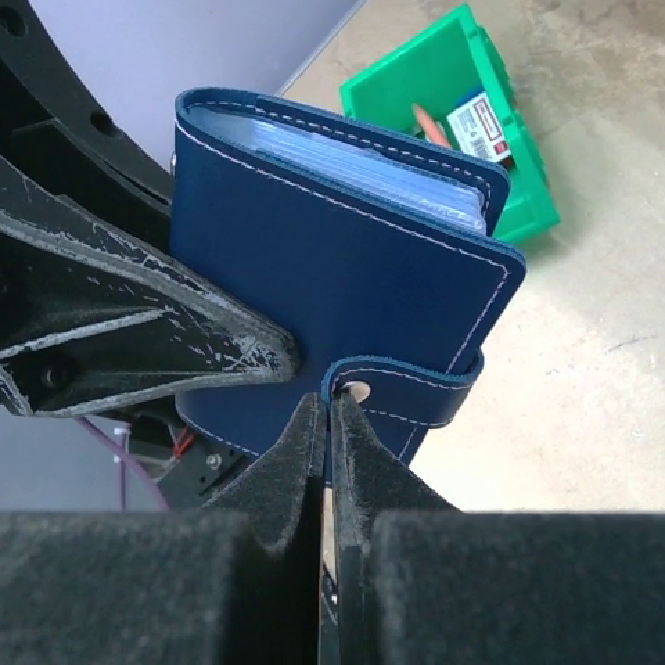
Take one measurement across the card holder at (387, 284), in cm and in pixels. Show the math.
True size ≈ 7.5 cm
Opposite edges: (192, 270), (518, 284)
Apparent size = √((518 - 192)² + (284 - 270)²) = 326 px
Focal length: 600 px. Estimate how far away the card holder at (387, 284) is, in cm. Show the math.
Depth = focal length · true size / apparent size = 600 · 7.5 / 326 = 13.8 cm
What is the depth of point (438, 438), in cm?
44.5
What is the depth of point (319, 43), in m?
0.714
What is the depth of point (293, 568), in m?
0.045
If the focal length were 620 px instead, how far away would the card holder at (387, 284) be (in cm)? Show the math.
Depth = focal length · true size / apparent size = 620 · 7.5 / 326 = 14.3 cm
